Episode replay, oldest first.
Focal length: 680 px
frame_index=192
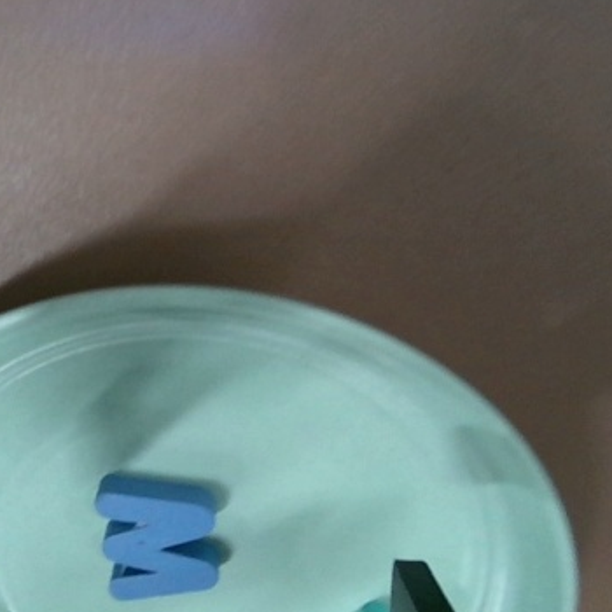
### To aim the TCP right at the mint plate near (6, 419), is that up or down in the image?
Up from the camera's view.

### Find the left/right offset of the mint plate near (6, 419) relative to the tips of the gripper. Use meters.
About 0.049 meters to the left, I think.

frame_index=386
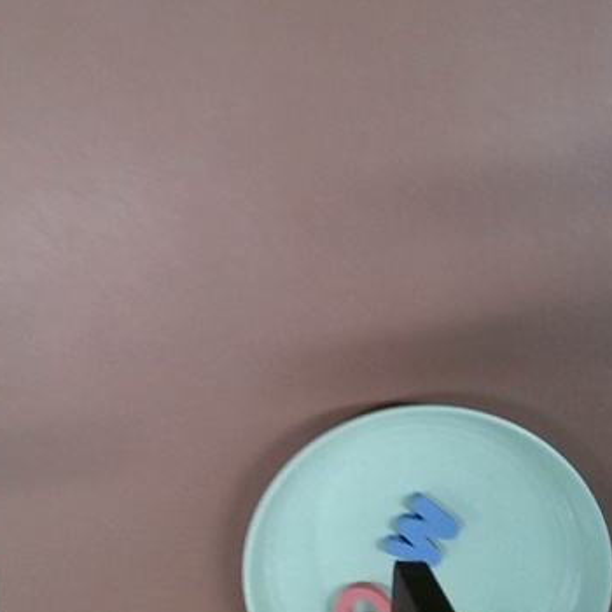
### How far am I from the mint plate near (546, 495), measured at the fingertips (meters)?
roughly 0.281 meters

